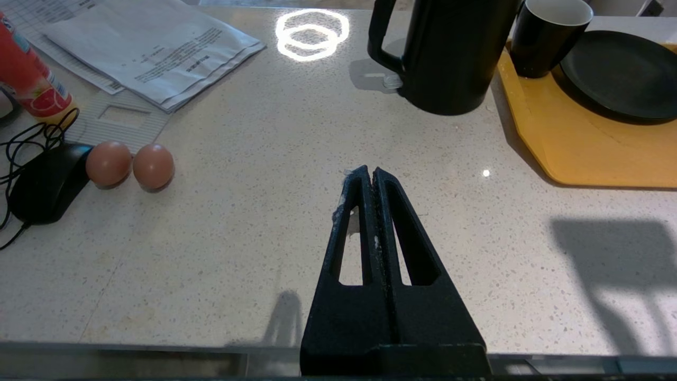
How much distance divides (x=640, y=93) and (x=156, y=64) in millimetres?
749

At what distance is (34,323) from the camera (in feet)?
1.126

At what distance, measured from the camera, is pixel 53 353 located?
0.345 metres

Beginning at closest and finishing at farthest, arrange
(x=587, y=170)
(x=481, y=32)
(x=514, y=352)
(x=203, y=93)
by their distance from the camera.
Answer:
(x=514, y=352) < (x=481, y=32) < (x=587, y=170) < (x=203, y=93)

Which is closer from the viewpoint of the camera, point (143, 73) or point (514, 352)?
point (514, 352)

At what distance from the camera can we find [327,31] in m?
0.616

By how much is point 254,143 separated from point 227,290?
20.2cm

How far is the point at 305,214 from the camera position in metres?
0.413

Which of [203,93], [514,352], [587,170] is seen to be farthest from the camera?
[203,93]

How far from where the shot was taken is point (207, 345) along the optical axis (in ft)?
1.099

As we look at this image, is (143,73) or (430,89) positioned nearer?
(430,89)

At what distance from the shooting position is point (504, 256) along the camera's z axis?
38.8 centimetres

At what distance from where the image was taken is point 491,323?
1.145 ft

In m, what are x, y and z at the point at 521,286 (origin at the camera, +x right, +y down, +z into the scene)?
(0.195, 0.097, 0.370)

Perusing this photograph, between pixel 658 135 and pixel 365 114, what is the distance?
1.373 feet

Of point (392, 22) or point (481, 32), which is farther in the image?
point (392, 22)

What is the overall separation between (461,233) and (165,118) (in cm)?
42.8

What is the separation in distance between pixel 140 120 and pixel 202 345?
33.0 cm

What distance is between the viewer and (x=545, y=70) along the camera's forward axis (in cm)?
53.6

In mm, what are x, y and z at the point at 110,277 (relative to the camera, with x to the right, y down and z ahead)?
(-247, 88, 369)

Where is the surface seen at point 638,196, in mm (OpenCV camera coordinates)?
(378, 1, 434)

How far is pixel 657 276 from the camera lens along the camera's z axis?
1.239ft

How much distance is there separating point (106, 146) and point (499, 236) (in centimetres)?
48.1
